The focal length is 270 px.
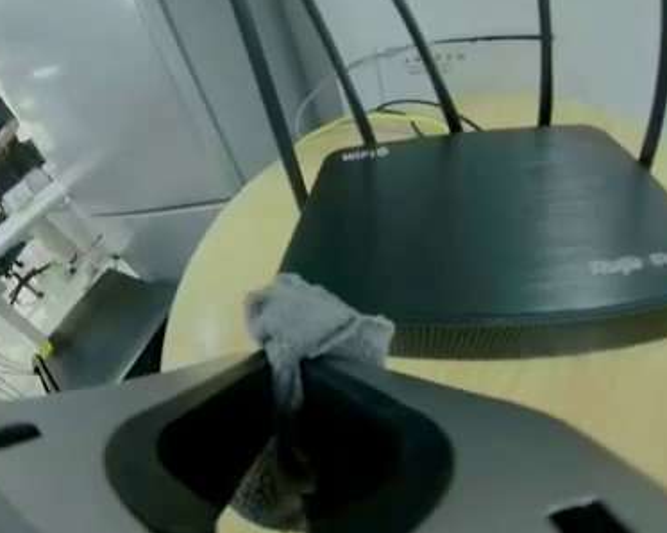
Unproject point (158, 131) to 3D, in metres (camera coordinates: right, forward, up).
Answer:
(-0.249, 0.301, 0.188)

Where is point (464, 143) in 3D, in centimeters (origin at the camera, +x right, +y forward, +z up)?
(10.8, 19.6, 9.4)

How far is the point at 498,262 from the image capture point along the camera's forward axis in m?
0.125

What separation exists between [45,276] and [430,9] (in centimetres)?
342.8

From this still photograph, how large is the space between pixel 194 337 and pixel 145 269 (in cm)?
62.1

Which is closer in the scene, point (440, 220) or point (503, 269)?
point (503, 269)

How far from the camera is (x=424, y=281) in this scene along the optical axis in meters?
0.128

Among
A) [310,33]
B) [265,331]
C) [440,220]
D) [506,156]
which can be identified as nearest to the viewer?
[265,331]

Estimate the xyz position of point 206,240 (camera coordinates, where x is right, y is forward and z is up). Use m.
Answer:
(-0.137, 0.271, 0.025)

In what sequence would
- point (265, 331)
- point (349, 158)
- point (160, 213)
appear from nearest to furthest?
1. point (265, 331)
2. point (349, 158)
3. point (160, 213)

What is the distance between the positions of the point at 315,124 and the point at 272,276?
2.306ft

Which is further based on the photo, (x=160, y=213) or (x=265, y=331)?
(x=160, y=213)

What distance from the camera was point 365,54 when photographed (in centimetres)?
41.4

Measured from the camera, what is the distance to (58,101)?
266mm

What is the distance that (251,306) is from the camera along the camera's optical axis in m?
0.114

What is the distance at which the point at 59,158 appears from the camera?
1.250ft

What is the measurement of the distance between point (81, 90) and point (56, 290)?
2.503 metres

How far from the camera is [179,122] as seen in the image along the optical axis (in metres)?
0.288

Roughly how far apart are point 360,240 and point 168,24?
14.21 inches

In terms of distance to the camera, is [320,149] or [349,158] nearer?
[349,158]

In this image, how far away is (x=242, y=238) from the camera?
0.855ft

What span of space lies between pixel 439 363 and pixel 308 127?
74.1 centimetres

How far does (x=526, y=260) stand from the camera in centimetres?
12.1
